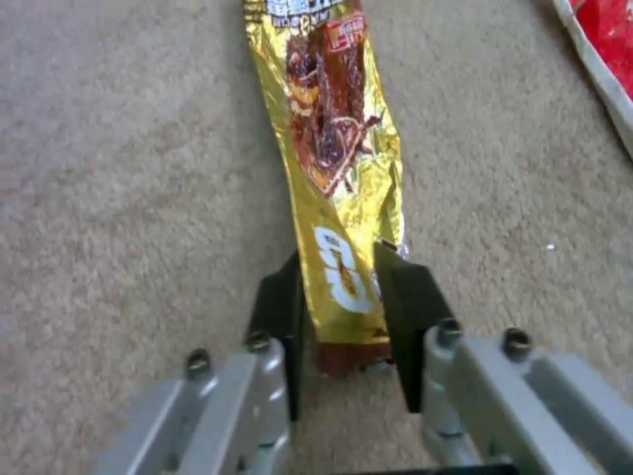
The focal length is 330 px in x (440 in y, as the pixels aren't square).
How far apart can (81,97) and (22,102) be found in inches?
0.99

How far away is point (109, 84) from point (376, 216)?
0.147 metres

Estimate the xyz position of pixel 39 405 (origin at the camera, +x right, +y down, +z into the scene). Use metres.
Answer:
(-0.095, 0.044, 0.111)

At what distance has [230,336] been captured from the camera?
12.9 cm

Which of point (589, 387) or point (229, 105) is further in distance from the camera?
point (229, 105)

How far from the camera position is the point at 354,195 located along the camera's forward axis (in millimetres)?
153

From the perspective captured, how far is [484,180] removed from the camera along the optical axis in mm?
180

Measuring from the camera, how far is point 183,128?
16.4 centimetres

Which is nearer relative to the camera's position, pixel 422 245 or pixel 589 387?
pixel 589 387

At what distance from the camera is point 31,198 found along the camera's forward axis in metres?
0.138

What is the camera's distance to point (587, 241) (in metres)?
0.174

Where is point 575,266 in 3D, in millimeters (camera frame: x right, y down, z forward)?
(135, 12, 166)

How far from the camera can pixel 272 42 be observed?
0.182 meters

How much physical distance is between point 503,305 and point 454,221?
3.8 centimetres

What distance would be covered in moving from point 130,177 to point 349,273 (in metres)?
0.108

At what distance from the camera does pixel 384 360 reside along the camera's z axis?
128mm

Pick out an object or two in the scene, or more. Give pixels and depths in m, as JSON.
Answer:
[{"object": "gold wrapper", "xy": [333, 152], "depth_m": 0.161}]

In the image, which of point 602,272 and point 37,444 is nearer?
point 37,444
